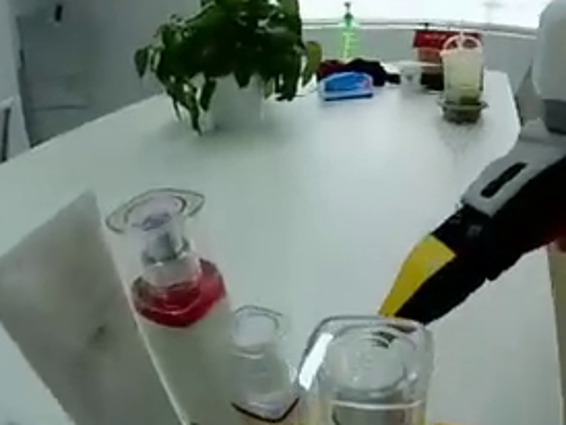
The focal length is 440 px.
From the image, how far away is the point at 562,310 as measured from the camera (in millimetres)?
1383

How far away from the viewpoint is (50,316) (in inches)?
4.87

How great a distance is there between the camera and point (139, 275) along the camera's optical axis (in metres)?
0.181

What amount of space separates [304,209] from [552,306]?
1.036ft

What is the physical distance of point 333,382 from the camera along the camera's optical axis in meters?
0.084

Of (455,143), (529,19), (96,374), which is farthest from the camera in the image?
(529,19)

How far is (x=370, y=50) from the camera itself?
2.189m

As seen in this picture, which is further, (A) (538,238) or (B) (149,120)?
(B) (149,120)

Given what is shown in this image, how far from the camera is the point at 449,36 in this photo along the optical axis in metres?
1.163

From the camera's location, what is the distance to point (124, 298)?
16.4 cm

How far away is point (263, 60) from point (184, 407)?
0.725m

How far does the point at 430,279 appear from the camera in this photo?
166 mm

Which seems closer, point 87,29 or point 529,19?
point 529,19

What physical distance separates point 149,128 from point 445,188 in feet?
2.472

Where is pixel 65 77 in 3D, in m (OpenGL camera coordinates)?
(-1.778, 1.066, -3.060)

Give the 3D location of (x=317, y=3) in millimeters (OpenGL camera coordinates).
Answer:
(149, 1163, -2221)

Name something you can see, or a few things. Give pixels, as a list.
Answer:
- clear-capped bottle (368, 403)

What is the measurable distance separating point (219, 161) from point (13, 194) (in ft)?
1.415
